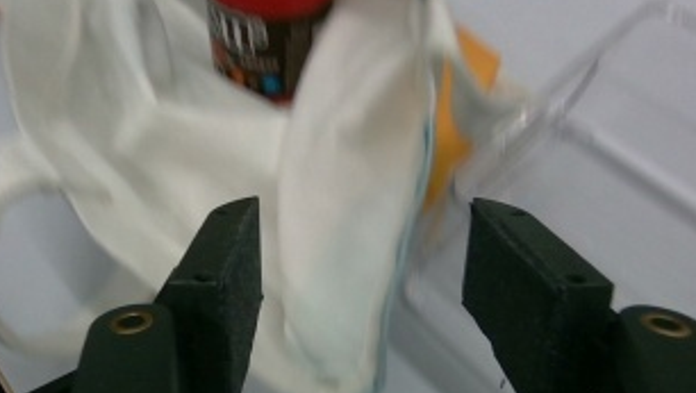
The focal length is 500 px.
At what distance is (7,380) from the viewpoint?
17.8 cm

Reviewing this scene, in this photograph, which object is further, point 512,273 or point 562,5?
point 562,5

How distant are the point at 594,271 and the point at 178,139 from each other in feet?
0.553

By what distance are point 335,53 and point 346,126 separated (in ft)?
0.142

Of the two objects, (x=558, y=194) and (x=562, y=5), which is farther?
(x=562, y=5)

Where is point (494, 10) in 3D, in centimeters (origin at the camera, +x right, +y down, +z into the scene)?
(9.8, -12.5, 33.8)

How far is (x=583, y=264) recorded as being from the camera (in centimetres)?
7.7

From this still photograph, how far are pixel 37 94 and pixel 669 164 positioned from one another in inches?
12.43

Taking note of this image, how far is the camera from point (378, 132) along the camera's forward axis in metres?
0.184

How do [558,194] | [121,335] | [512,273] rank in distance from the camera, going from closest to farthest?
[121,335] < [512,273] < [558,194]

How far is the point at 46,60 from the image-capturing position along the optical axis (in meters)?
0.211

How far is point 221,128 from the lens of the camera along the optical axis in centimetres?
19.9

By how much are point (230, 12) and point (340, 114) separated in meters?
0.079

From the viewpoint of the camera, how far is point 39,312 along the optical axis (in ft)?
0.632

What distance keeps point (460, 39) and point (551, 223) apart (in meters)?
0.100

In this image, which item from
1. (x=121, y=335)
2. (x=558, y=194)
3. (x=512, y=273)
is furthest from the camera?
(x=558, y=194)

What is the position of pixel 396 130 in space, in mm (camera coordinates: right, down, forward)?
(18, -24, 182)

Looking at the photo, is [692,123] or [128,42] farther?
[692,123]

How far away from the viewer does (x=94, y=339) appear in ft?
0.204

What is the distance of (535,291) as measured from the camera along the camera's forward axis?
0.077m

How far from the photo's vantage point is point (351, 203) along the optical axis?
177mm

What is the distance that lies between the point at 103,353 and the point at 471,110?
0.165 m

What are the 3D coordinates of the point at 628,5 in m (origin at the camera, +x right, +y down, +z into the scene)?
(0.197, -0.134, 0.358)
